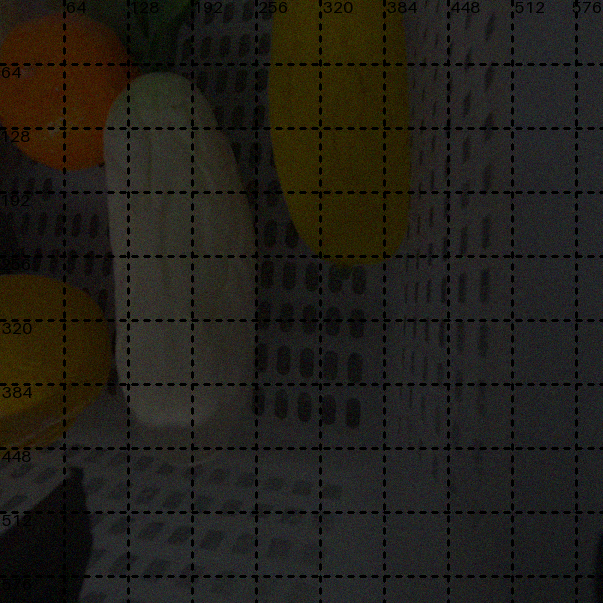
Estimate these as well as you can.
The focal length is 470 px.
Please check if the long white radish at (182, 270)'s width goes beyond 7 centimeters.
no
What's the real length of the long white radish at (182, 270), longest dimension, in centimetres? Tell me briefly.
It's 13.0 centimeters long.
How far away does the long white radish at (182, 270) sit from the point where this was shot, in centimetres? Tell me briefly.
I'd say 15.6 centimeters.
